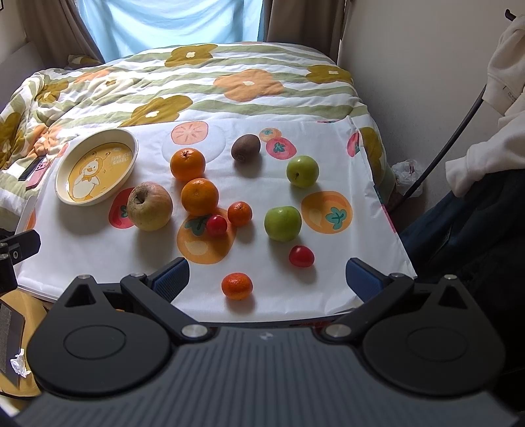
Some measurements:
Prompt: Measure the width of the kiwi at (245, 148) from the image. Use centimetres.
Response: The breadth of the kiwi at (245, 148) is about 5.2 cm.

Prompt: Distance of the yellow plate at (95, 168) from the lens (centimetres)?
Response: The yellow plate at (95, 168) has a depth from the camera of 41.4 cm.

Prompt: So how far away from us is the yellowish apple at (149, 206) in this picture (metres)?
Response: The distance from the camera to the yellowish apple at (149, 206) is 0.317 m.

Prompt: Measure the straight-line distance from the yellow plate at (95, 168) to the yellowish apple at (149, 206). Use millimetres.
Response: The distance separating the yellow plate at (95, 168) and the yellowish apple at (149, 206) is roughly 224 mm.

